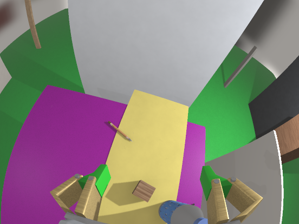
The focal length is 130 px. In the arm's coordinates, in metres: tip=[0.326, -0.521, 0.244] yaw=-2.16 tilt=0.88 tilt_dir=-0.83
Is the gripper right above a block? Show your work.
Block: pixel (144, 191)
Spot straight below the gripper: (136, 181)
Gap right in the image ≈ 0.018 m
Gap up in the image ≈ -0.024 m
Image right, in the arm's axes = (cos(yaw), sin(yaw)) = (cos(-2.16), sin(-2.16)) = (-0.556, -0.831)
Image up, in the arm's axes = (-sin(yaw), cos(yaw)) = (0.831, -0.556)
Move = gap right · image right + gap up · image up = 0.018 · (-0.556, -0.831) + (-0.024) · (0.831, -0.556) = (-0.030, -0.002) m
New position = tip + move = (0.326, -0.521) + (-0.030, -0.002) = (0.296, -0.523) m
Distance to move = √((-0.030)² + (-0.002)²) = 0.030 m
Lined up (within 0.02 m)? 0.030 ≥ 0.02, so no
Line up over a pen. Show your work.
Pen: pixel (119, 130)
Spot straight below the gripper: (136, 181)
Gap right in the image ≈ -0.062 m
Gap up in the image ≈ 0.147 m
Image right, in the arm's axes = (cos(yaw), sin(yaw)) = (cos(-2.16), sin(-2.16)) = (-0.556, -0.831)
Image up, in the arm's axes = (-sin(yaw), cos(yaw)) = (0.831, -0.556)
Move = gap right · image right + gap up · image up = -0.062 · (-0.556, -0.831) + 0.147 · (0.831, -0.556) = (0.157, -0.030) m
New position = tip + move = (0.326, -0.521) + (0.157, -0.030) = (0.483, -0.551) m
Distance to move = √(0.157² + (-0.030)²) = 0.160 m
Lined up before moving (within 0.02 m)? 0.160 ≥ 0.02, so no
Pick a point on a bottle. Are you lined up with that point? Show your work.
Bottle: pixel (182, 215)
Spot straight below the gripper: (136, 181)
Gap right in the image ≈ 0.077 m
Gap up in the image ≈ -0.071 m
Image right, in the arm's axes = (cos(yaw), sin(yaw)) = (cos(-2.16), sin(-2.16)) = (-0.556, -0.831)
Image up, in the arm's axes = (-sin(yaw), cos(yaw)) = (0.831, -0.556)
Move = gap right · image right + gap up · image up = 0.077 · (-0.556, -0.831) + (-0.071) · (0.831, -0.556) = (-0.102, -0.025) m
New position = tip + move = (0.326, -0.521) + (-0.102, -0.025) = (0.224, -0.546) m
Distance to move = √((-0.102)² + (-0.025)²) = 0.105 m
Lined up (within 0.02 m)? 0.105 ≥ 0.02, so no
